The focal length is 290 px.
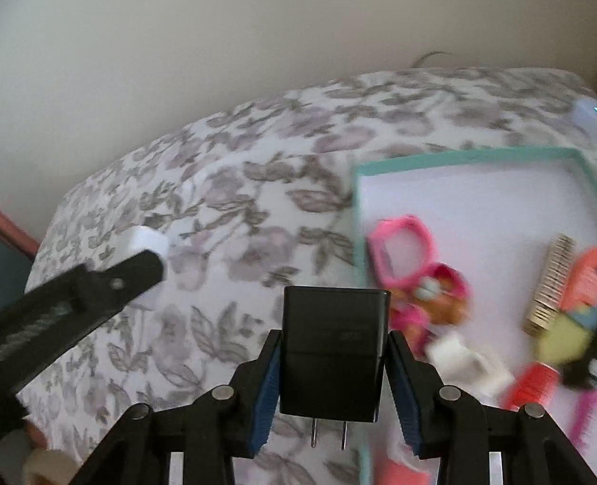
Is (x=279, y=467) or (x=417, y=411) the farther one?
(x=279, y=467)

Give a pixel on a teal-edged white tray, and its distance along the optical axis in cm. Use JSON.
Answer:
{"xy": [480, 154], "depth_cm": 21.3}

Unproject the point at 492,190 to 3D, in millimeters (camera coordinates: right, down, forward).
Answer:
(169, -49, 214)

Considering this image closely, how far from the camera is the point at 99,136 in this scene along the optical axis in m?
0.551

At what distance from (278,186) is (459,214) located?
0.610 ft

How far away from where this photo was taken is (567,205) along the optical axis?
0.588 ft

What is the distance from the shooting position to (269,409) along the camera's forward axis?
0.271ft

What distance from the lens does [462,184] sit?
0.228 m

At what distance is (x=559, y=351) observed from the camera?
12.4 cm

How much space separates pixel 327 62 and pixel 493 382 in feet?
1.513

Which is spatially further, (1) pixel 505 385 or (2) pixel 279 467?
(2) pixel 279 467

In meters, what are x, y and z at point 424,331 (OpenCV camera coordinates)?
(0.076, 0.054, 0.160)

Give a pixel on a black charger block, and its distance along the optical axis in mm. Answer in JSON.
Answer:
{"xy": [333, 344], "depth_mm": 99}

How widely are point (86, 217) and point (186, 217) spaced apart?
0.359 metres

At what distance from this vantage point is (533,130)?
0.231 metres

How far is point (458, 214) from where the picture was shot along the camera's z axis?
217 millimetres

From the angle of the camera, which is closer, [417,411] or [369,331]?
[417,411]

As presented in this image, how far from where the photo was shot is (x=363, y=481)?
0.133m

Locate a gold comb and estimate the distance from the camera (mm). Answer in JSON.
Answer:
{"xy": [549, 282], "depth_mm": 145}

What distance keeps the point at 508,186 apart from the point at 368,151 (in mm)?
144
